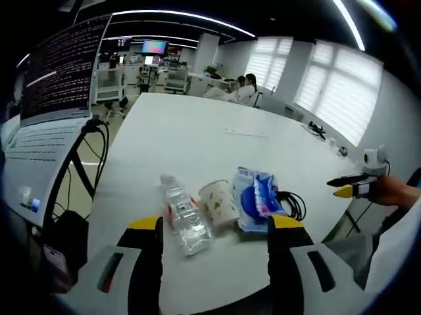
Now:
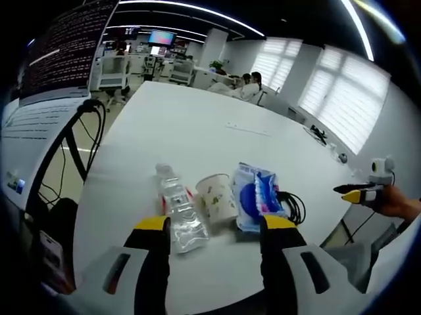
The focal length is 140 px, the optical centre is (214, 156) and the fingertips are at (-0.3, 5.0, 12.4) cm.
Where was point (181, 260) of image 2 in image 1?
[188, 261]
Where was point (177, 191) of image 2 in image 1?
[181, 199]
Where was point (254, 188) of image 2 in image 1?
[254, 190]
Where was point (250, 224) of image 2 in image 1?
[251, 225]
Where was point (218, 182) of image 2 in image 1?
[218, 188]
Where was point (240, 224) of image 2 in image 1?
[242, 225]
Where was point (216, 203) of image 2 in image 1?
[218, 207]
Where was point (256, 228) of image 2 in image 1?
[258, 227]
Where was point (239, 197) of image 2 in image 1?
[240, 200]
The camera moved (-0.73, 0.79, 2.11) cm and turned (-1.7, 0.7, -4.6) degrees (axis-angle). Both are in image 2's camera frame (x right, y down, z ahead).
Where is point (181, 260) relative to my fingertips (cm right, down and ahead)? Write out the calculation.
In image 1: (188, 261)
Lens distortion: too large to triangulate
Depth by eye: about 17.4 cm
Right of the camera: about -5.4 cm
Down from the camera: about 16.7 cm
From the fingertips = (right, down, depth) - fingertips = (-5.4, 16.7, 17.4) - (-0.3, 5.0, 12.4) = (-5.1, 11.7, 5.0) cm
Between the fingers? no
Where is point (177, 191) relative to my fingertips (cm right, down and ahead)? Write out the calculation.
In image 1: (181, 199)
Lens distortion: small
With the camera's turn undone = (181, 199) rotated by (1.7, -0.7, 4.6) degrees = (176, 192)
Parallax in x = 176 - 177 = -1 px, too small to triangulate
Depth by eye: about 21.5 cm
Right of the camera: about -6.1 cm
Down from the camera: about 5.6 cm
From the fingertips = (right, down, depth) - fingertips = (-6.1, 5.6, 21.5) - (-0.3, 5.0, 12.4) = (-5.8, 0.6, 9.1) cm
Between the fingers? no
